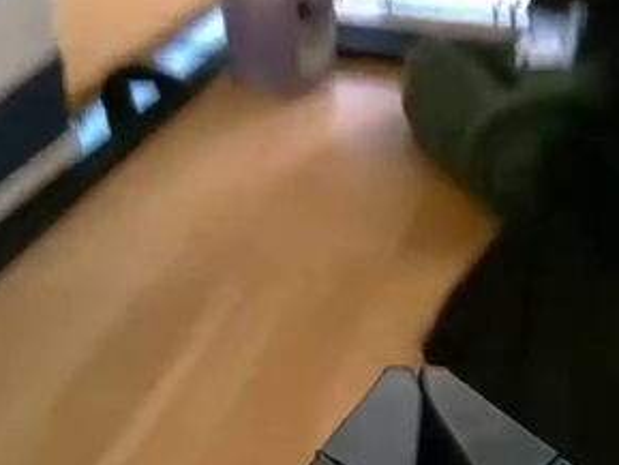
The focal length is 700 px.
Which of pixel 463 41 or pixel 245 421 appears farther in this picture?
pixel 463 41

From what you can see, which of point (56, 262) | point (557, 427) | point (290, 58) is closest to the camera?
point (557, 427)

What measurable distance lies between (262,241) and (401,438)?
1.310ft

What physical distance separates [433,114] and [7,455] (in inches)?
14.81

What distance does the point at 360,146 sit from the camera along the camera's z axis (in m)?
0.572

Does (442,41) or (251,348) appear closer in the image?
(251,348)

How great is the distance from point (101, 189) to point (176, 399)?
223mm

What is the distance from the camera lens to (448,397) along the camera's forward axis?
0.090 metres

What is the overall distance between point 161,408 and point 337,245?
0.542 feet

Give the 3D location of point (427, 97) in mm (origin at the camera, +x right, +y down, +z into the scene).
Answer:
(93, -105, 550)

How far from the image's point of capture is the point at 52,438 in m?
0.346

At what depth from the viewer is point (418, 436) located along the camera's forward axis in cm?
7.9

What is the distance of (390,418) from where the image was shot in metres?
0.083

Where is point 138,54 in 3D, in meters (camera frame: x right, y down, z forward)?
(-0.168, -0.174, 0.703)

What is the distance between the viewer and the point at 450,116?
525mm

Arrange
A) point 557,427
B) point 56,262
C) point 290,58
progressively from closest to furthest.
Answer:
point 557,427 → point 56,262 → point 290,58

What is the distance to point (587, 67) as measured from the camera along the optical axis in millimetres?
454

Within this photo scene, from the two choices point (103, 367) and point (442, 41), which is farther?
point (442, 41)

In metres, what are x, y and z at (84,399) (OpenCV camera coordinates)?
(-0.119, 0.089, 0.366)

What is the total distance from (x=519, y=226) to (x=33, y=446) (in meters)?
0.321

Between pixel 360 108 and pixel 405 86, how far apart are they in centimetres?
5.7

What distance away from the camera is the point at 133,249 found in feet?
1.538

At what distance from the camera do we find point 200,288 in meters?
0.436
